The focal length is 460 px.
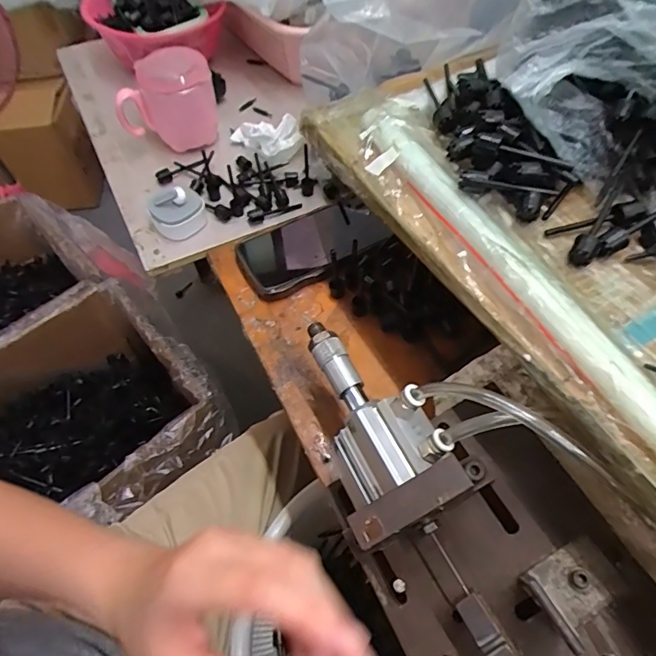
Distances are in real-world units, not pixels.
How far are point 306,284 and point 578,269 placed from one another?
241mm

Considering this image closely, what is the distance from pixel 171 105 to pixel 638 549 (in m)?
0.57

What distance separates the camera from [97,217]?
149.1cm

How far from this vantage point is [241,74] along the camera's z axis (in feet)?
2.15

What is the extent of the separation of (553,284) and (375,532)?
0.17 m

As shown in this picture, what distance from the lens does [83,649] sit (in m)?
0.36

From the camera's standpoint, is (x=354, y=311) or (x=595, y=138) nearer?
(x=595, y=138)

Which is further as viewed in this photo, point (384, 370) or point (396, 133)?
point (384, 370)

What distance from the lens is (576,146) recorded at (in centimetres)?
29.7

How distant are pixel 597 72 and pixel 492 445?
25.4cm

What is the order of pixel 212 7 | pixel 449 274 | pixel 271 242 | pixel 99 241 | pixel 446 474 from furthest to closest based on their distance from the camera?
1. pixel 99 241
2. pixel 212 7
3. pixel 271 242
4. pixel 449 274
5. pixel 446 474

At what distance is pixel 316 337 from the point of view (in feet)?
1.11

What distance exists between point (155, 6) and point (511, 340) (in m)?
0.61

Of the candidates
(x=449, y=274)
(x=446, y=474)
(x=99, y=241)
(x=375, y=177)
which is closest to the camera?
(x=446, y=474)

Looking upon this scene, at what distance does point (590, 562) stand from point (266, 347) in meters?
0.29

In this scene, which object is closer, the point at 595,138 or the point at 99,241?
the point at 595,138

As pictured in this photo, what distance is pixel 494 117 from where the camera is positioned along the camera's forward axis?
30.9 centimetres

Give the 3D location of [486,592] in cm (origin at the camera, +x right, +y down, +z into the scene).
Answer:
(9.8, 16.3, 28.2)

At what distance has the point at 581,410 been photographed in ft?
0.77

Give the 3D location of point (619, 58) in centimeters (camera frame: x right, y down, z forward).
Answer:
(19.2, -17.7, 30.0)

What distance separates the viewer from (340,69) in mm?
434

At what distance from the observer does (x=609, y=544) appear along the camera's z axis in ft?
0.91

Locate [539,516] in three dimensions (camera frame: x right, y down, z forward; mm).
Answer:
(136, 120, 292)
